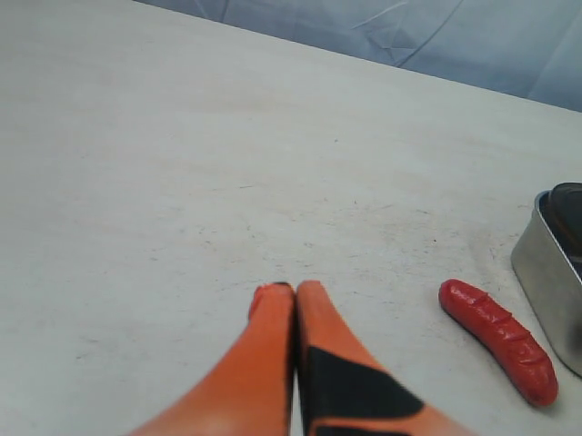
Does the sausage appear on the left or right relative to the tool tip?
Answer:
right
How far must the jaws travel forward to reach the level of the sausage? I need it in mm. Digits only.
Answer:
128
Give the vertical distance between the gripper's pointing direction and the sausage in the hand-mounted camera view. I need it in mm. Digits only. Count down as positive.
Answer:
+125
